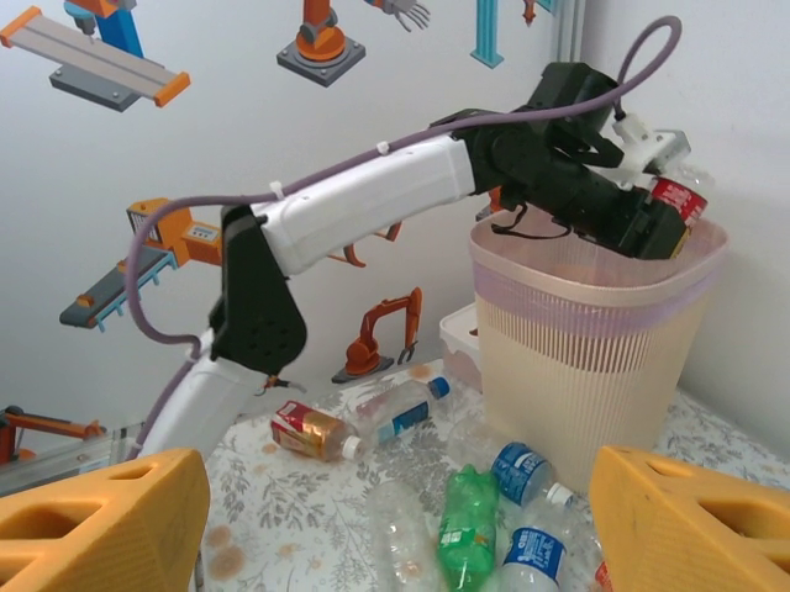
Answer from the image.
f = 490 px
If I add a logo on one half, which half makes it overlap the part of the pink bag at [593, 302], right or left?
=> Right
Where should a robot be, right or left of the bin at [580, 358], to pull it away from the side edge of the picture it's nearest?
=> Left
